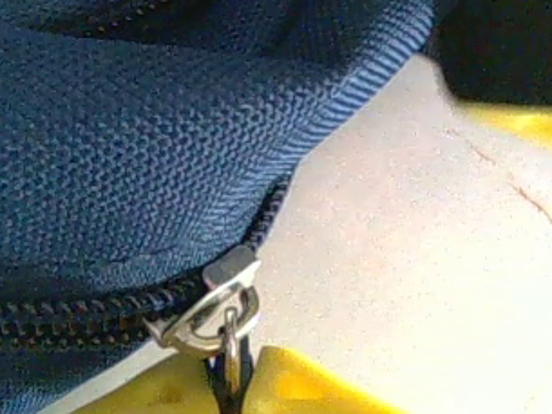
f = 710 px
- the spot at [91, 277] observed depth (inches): 3.6
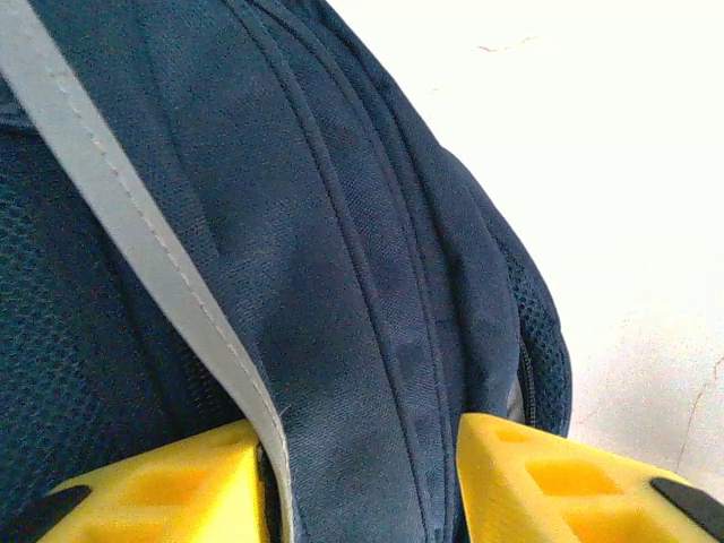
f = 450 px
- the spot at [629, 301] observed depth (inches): 10.5
